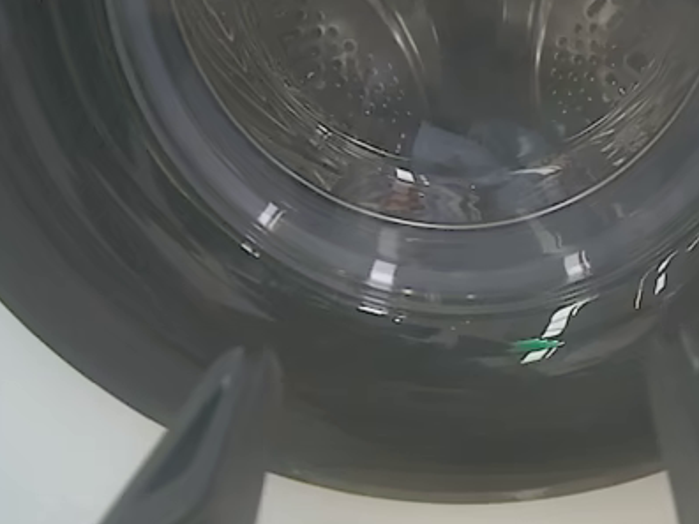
depth of the spot at pixel <43, 507>
A rough figure will do.

24 in.

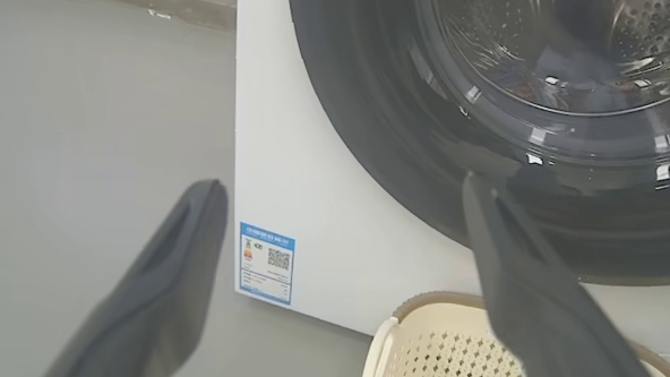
depth of the spot at pixel <659, 238>
A rough figure will do.

18 in.

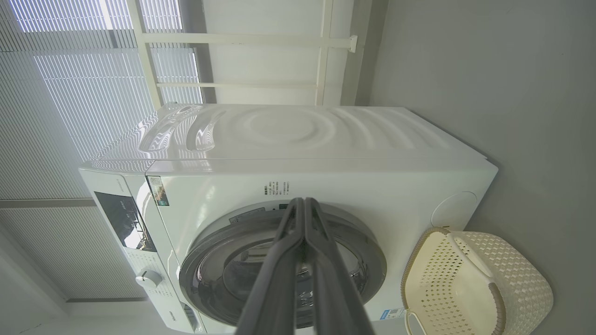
depth of the spot at pixel <344, 137>
A rough figure will do.

23 in.

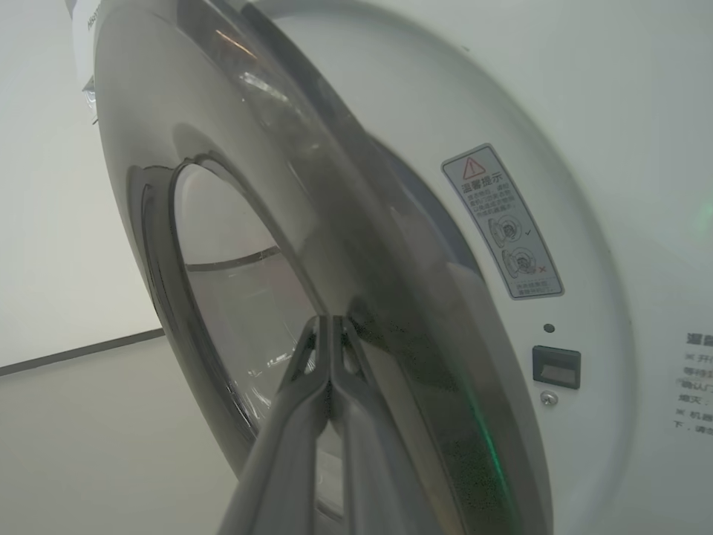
depth of the spot at pixel <80, 166>
A rough figure will do.

53 in.

